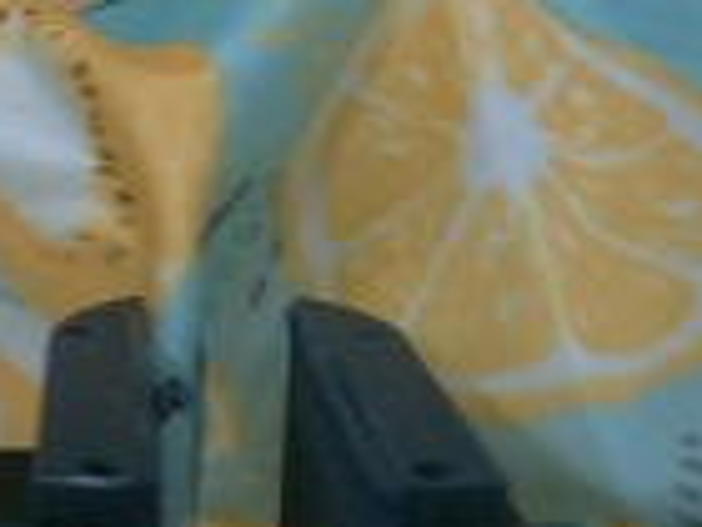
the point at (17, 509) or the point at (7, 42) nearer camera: The point at (17, 509).
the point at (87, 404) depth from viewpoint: 8 centimetres.
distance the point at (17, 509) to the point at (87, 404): 1 centimetre.
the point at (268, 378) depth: 12 centimetres.
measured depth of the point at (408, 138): 12 centimetres.
